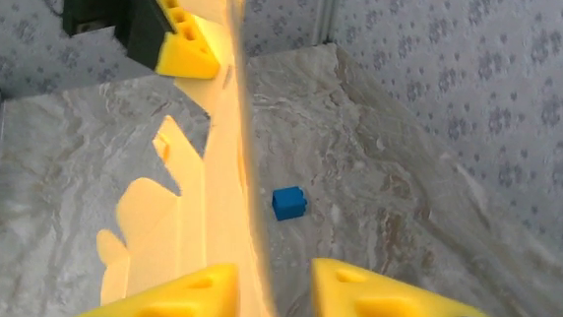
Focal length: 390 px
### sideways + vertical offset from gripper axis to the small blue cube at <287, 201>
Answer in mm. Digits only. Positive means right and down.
24, 243

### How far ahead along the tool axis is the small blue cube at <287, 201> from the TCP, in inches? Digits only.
14.8

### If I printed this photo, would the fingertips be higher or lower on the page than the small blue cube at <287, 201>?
lower

